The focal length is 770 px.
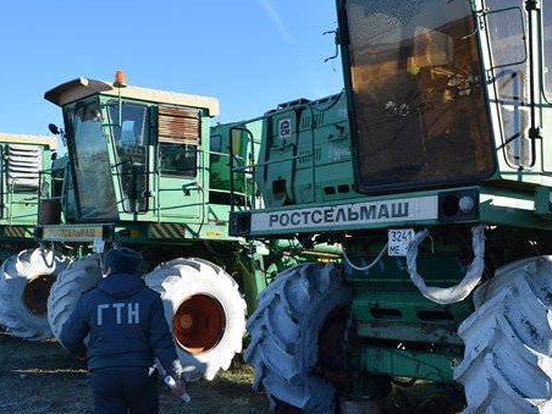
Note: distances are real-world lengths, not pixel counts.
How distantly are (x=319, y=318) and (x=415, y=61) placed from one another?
2.36m

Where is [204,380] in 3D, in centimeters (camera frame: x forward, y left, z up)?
(954, 89, -216)

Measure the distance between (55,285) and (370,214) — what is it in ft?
20.0

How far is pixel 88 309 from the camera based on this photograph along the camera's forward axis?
5021 millimetres

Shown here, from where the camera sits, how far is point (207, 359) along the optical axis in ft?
30.2

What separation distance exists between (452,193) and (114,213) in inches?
243

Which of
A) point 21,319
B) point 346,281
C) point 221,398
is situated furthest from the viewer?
point 21,319

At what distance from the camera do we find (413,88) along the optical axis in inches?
225

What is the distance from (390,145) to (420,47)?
773mm

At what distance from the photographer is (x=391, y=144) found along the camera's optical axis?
5897 mm

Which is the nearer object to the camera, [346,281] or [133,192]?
[346,281]

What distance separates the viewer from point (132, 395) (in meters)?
4.89

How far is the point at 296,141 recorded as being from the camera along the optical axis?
8921 millimetres

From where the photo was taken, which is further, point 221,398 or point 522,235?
point 221,398

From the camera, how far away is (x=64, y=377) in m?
9.60

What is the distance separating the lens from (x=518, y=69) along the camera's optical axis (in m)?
5.29

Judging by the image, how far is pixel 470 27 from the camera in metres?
5.24

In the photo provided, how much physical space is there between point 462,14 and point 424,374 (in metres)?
2.67

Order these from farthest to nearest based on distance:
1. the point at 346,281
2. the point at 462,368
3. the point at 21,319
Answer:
the point at 21,319
the point at 346,281
the point at 462,368

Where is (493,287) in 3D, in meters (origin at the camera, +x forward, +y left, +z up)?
(5.13, -1.46, -0.54)

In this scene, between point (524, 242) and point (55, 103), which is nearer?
point (524, 242)

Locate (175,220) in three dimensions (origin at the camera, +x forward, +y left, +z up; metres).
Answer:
(10.21, 1.33, -0.18)

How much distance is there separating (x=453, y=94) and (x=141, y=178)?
5720 mm
